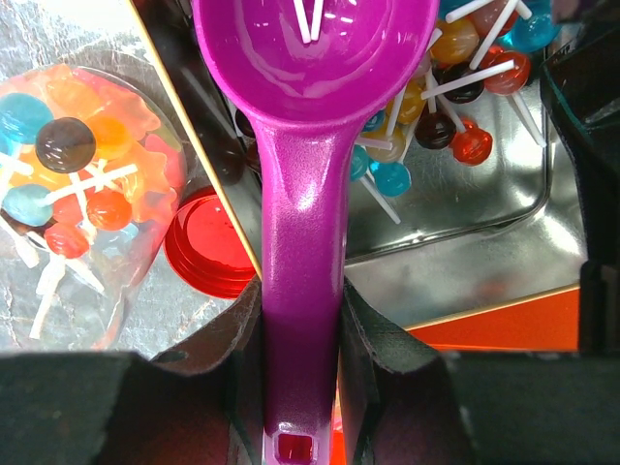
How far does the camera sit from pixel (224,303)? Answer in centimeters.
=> 22.4 cm
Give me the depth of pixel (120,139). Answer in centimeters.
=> 12.2 cm
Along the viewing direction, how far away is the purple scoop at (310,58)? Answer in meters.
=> 0.101 m
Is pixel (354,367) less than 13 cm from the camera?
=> Yep
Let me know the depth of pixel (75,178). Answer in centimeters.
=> 12.1 cm
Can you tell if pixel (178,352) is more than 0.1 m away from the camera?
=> Nope
